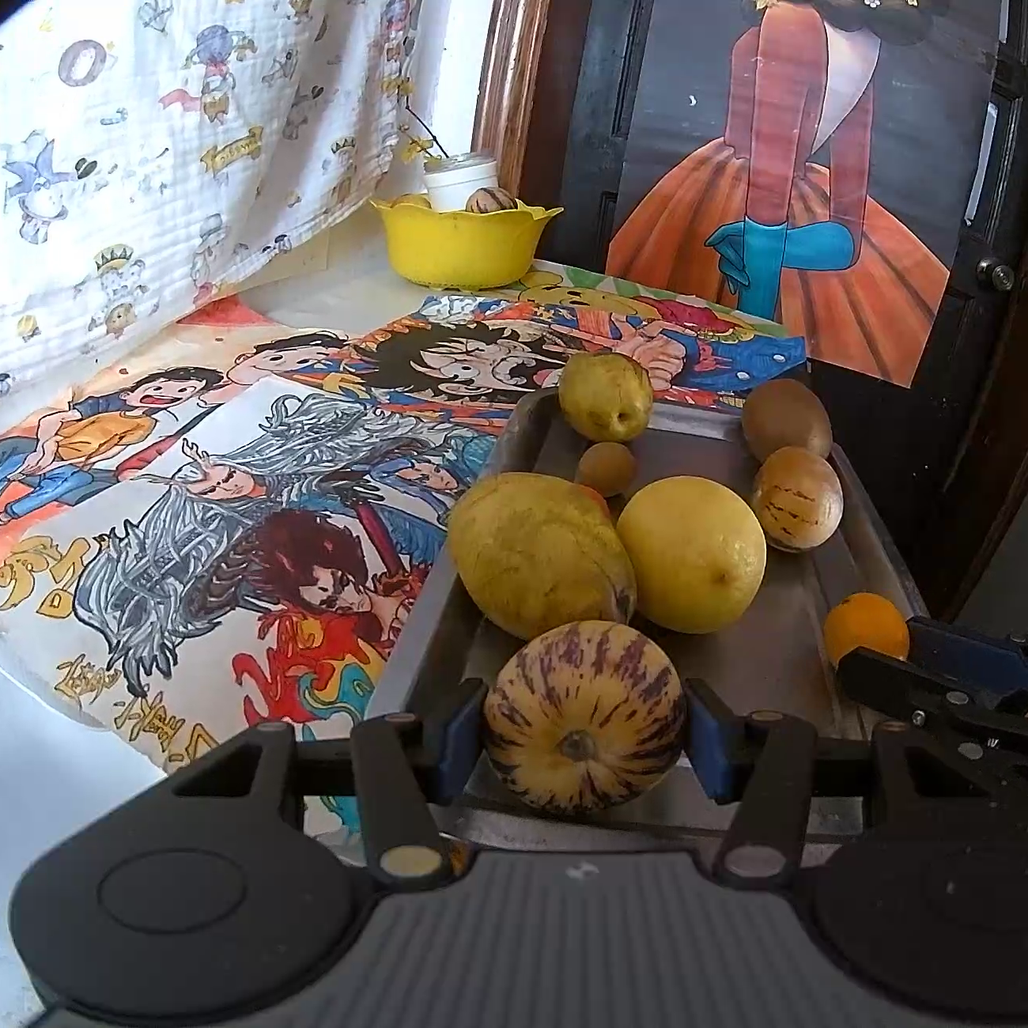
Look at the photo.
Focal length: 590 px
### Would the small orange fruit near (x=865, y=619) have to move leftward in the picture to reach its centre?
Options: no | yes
yes

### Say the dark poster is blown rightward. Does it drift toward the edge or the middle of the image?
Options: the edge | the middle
the edge

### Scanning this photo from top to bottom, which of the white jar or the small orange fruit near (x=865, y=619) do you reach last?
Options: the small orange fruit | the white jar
the small orange fruit

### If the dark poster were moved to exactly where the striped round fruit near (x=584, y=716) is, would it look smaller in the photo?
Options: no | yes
no

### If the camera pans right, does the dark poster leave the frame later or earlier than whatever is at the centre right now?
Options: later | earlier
later

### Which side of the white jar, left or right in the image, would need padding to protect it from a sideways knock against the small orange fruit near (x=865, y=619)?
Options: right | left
right

